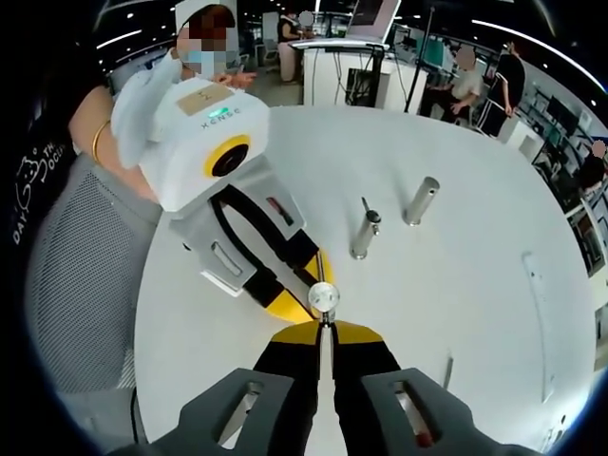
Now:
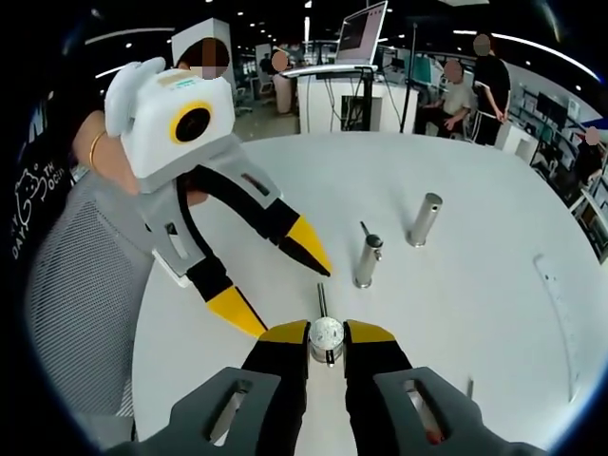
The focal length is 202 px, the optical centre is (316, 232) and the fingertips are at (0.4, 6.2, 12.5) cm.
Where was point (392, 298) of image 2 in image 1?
[385, 271]
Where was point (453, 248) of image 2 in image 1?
[446, 231]
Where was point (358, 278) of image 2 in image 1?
[355, 249]
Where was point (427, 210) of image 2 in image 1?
[424, 193]
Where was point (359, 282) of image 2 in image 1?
[355, 253]
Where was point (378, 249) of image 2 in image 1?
[376, 224]
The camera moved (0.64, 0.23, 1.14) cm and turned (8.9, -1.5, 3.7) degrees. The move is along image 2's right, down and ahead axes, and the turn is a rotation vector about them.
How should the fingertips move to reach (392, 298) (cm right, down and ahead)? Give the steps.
In image 1: (385, 271)
Lens distortion: small
Corrected for the turn = (385, 271) rotated by (-8.9, 1.5, -3.7) degrees = (398, 300)
Disparity in x = 398 - 392 = 6 px, too small to triangulate
Depth by eye ≈ 17.6 cm
Right of the camera ≈ 7.3 cm
Down from the camera ≈ 6.3 cm
Offset = (right, down, depth) - fingertips = (7.3, 6.3, 17.6) - (0.4, 6.2, 12.5) = (6.9, 0.1, 5.1) cm
Between the fingers? no
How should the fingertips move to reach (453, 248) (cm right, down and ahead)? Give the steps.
In image 1: (446, 231)
Lens distortion: too large to triangulate
Depth by eye ≈ 21.1 cm
Right of the camera ≈ 17.2 cm
Down from the camera ≈ 2.0 cm
Offset = (right, down, depth) - fingertips = (17.2, 2.0, 21.1) - (0.4, 6.2, 12.5) = (16.8, -4.2, 8.6) cm
Between the fingers? no
